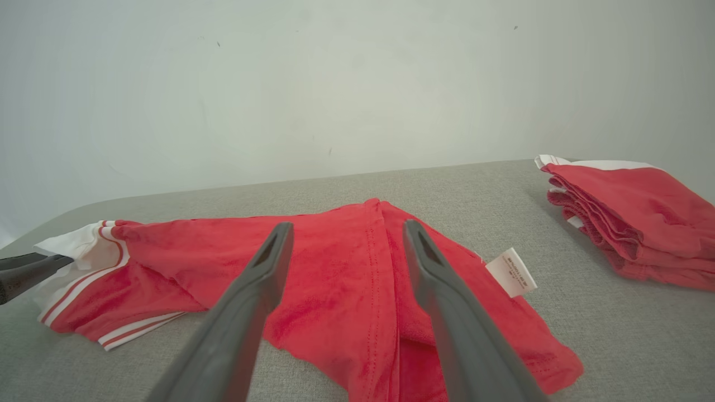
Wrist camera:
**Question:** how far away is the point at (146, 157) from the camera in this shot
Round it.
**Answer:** It's about 68 cm away.

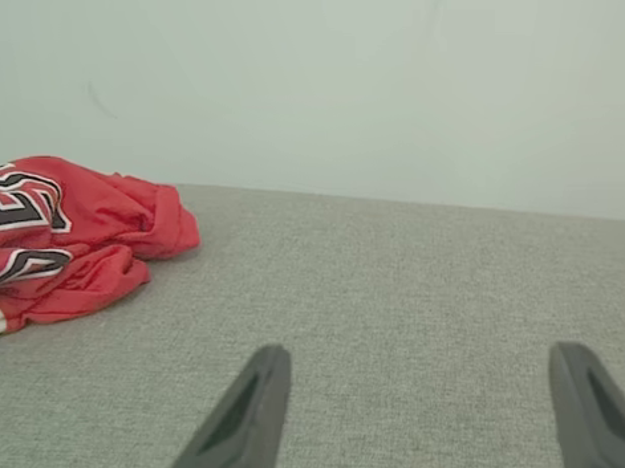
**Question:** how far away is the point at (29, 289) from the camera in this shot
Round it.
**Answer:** It's about 32 cm away.

